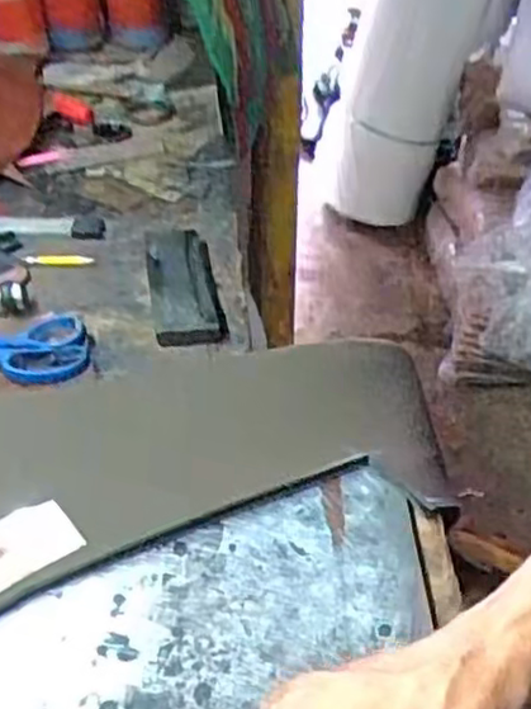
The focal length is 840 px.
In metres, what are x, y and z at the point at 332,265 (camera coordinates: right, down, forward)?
(0.183, -0.234, 2.292)

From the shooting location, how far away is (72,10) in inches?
43.27

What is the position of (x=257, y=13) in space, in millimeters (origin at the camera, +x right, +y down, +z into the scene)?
(-8, -481, 1265)

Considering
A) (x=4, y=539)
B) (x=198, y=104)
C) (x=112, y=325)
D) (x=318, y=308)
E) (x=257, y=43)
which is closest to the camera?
(x=4, y=539)

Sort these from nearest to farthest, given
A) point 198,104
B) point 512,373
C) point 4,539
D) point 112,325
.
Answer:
point 4,539
point 112,325
point 198,104
point 512,373

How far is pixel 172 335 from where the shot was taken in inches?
27.03

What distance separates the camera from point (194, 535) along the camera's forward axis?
0.522m

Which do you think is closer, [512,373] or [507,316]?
[507,316]

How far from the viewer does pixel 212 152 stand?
3.184 ft

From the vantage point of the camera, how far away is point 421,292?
2.135 m

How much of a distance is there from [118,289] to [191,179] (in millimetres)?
216

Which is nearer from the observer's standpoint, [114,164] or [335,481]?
[335,481]

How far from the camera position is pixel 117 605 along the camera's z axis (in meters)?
0.491

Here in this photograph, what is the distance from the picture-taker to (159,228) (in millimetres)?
822

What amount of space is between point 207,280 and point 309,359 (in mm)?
173

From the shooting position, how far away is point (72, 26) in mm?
1108

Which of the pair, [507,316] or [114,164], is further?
[507,316]

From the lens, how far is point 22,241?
0.808 meters

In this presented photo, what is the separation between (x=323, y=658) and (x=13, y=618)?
0.185 m

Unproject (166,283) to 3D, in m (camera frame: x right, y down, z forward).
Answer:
(-0.084, -0.059, 0.739)

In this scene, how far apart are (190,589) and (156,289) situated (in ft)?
1.019

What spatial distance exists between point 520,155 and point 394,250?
0.412 m

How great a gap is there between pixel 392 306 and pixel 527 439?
0.519 meters
